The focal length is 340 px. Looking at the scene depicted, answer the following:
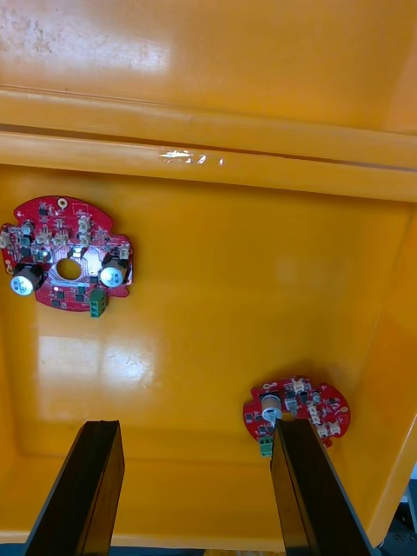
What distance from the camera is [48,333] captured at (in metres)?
0.272

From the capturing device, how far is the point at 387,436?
0.833ft

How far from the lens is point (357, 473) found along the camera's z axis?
29.2 centimetres

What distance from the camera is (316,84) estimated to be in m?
0.212

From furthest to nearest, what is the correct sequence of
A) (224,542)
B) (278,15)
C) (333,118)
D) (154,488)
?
(154,488) → (224,542) → (333,118) → (278,15)

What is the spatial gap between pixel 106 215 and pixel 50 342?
123 mm

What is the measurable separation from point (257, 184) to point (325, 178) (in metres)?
0.034

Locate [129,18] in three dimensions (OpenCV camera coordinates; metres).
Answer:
(-0.041, -0.146, 0.197)

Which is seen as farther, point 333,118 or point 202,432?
point 202,432

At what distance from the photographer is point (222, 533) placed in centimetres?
27.4

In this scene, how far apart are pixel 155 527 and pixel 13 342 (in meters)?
0.190

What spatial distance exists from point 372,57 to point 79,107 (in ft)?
0.585

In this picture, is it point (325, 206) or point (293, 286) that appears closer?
point (325, 206)

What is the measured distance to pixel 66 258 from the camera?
241 mm

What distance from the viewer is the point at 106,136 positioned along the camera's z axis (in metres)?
0.162

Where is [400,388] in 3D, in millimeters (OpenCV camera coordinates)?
(144, 86, 244)

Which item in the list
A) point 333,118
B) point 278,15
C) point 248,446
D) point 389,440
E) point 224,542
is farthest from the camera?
point 248,446

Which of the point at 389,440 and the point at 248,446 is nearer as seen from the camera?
the point at 389,440

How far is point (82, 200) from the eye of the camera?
23.2cm

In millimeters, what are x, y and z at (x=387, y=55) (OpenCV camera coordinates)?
(115, -132, 207)

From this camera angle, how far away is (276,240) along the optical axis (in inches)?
9.72

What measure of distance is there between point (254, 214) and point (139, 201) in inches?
3.15

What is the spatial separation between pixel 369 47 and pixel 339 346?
0.700ft
